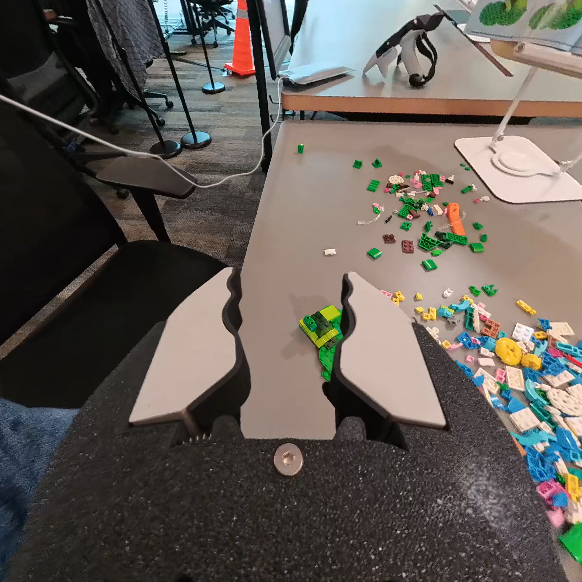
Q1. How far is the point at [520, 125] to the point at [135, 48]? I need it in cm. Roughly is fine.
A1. about 243 centimeters

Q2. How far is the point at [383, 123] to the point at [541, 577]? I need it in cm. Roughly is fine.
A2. about 76 centimeters

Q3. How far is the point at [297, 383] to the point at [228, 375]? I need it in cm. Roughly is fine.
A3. about 23 centimeters

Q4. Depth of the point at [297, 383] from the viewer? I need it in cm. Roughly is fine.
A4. about 28 centimeters

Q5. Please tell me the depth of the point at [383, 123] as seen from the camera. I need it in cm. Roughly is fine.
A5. about 61 centimeters

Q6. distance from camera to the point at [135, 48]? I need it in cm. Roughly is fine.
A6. about 174 centimeters

